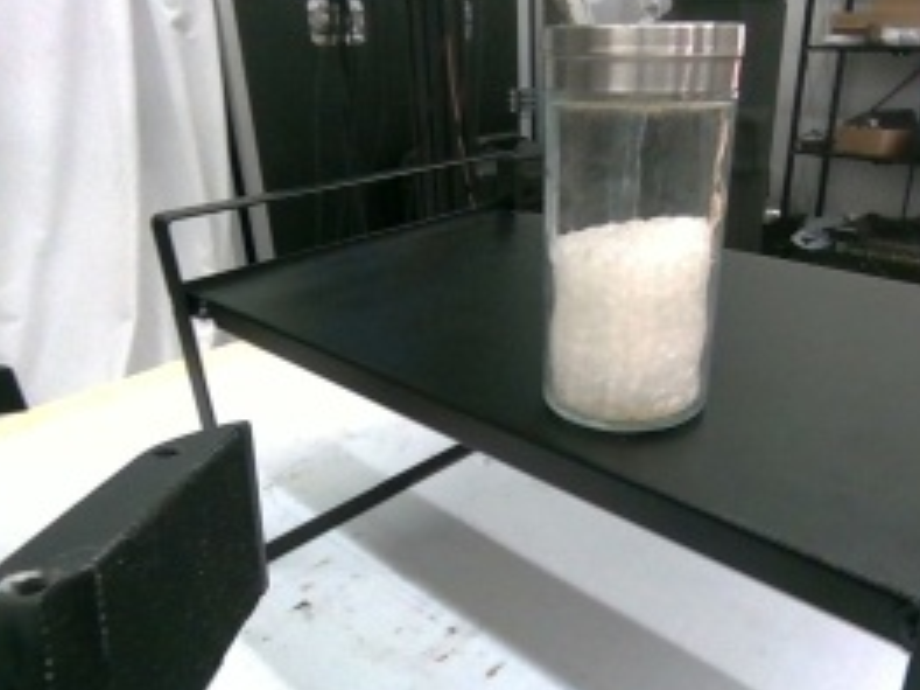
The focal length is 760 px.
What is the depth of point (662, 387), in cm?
20.3
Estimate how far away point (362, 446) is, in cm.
50.4
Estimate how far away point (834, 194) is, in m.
3.207
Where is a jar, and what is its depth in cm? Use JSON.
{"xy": [641, 78], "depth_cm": 16.7}
